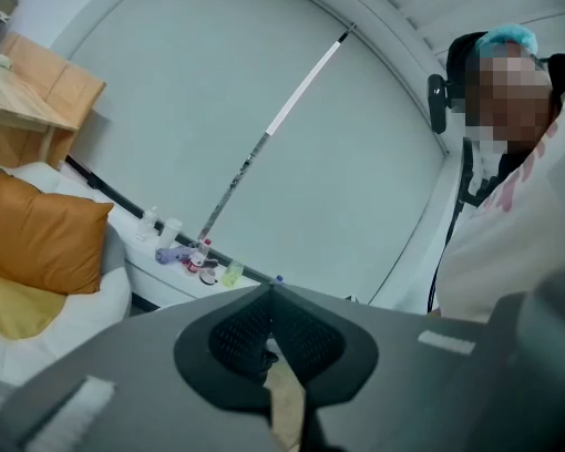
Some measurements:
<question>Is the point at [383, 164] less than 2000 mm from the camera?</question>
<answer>Yes.</answer>
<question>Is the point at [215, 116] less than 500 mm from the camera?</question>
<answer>No.</answer>
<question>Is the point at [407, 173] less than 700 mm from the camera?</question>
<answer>No.</answer>
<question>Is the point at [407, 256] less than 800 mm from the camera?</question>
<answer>No.</answer>
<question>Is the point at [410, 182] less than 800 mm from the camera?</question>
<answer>No.</answer>
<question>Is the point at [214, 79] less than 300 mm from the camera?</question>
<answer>No.</answer>
